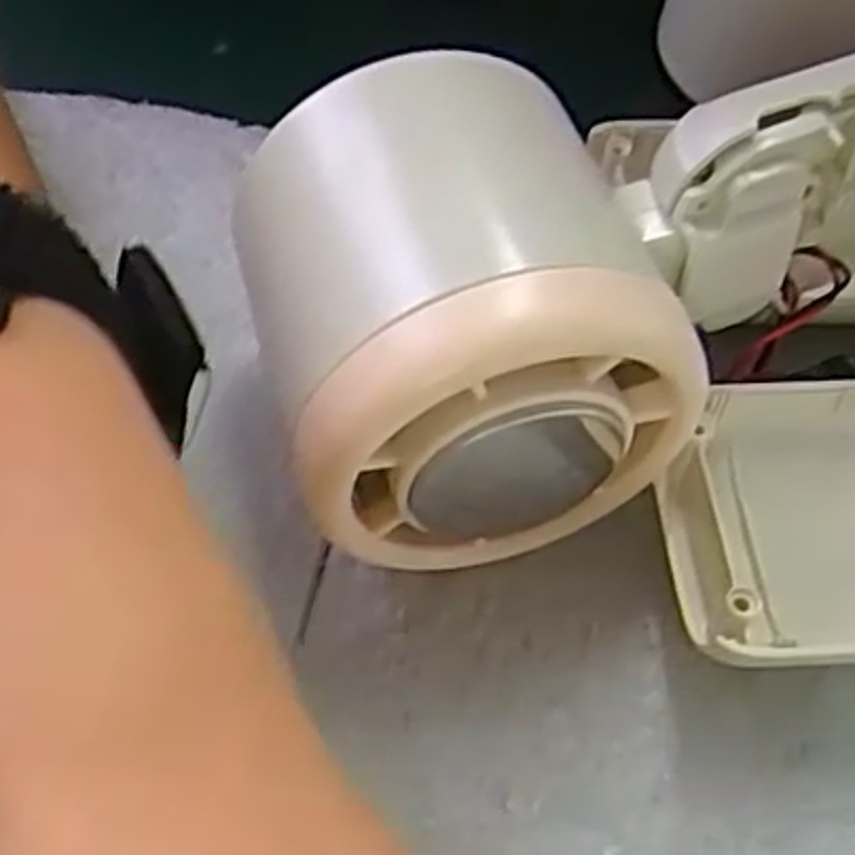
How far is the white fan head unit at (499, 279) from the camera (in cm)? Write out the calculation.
Opposite edges: (332, 81), (562, 538)
Real span ≈ 7.4 cm
Apparent span = √((562 - 332)² + (538 - 81)²) = 512 px
Focal length ≈ 1200 px
Depth = focal length × real span / apparent span = 1200 × 7.4 / 512 = 17.3 cm
